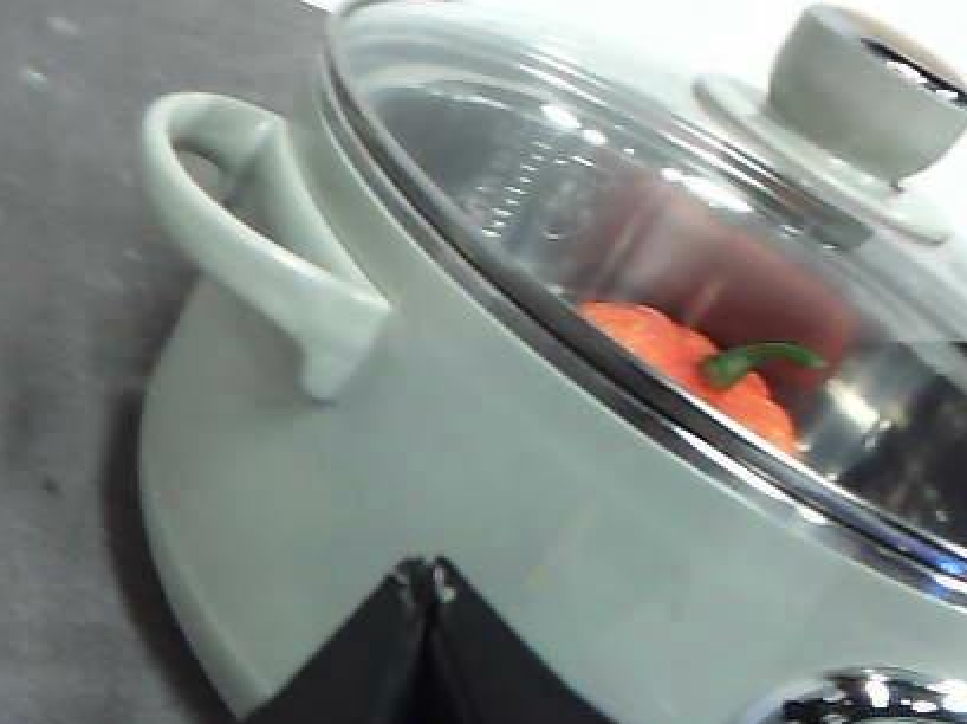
> Exercise: find the lateral displacement from the fingertips to the steamer at (429, 498). Answer in metres.
right 0.001
> Find the distance between the steamer at (429, 498) and the camera. Answer in metres. Just the number.
0.197
